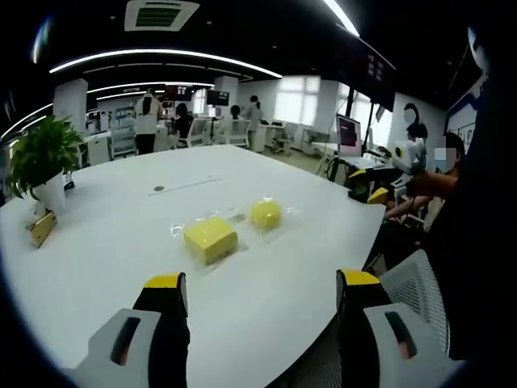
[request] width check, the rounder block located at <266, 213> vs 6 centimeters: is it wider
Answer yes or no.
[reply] yes
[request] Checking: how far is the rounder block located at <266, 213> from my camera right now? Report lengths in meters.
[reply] 0.409 meters
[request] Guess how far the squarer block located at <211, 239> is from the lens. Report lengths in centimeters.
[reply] 29.4 centimeters
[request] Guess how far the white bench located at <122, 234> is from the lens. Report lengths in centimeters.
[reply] 29.5 centimeters
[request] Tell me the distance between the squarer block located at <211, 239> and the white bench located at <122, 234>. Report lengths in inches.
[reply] 9.3 inches
